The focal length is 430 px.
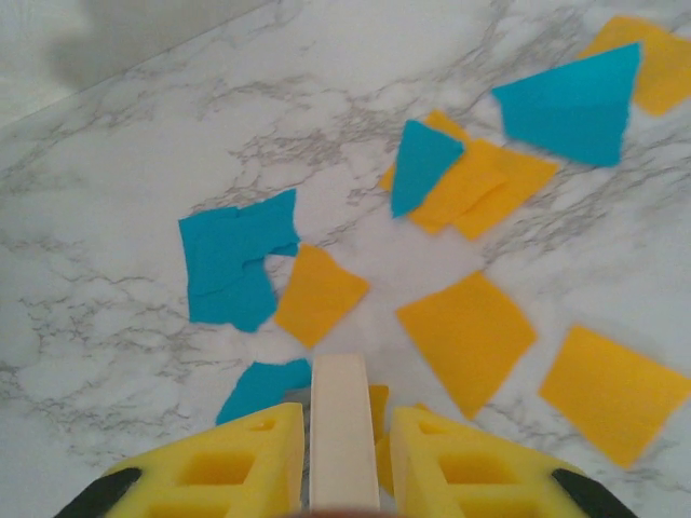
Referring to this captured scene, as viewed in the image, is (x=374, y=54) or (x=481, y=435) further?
(x=374, y=54)

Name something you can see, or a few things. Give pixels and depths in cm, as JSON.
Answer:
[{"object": "cream brush handle", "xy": [344, 422], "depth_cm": 9.5}]

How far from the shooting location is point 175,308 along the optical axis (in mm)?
280

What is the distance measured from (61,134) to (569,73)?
40.1 cm

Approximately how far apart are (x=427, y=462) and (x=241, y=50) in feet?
1.150

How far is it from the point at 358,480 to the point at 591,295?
17.9 centimetres

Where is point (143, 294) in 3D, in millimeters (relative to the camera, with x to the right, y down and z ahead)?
(-139, 22, 291)

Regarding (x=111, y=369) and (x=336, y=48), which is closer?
(x=111, y=369)

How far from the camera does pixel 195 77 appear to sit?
342 mm

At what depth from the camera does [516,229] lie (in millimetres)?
232

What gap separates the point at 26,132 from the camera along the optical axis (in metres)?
0.384

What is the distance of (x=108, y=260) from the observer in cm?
31.0

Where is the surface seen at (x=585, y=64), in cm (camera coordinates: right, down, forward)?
(14.0, -11.5, 24.4)

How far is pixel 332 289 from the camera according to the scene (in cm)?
25.3

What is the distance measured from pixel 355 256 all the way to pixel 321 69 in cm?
14.8

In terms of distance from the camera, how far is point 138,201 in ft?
1.045

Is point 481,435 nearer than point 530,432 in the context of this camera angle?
Yes

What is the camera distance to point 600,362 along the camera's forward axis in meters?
0.202
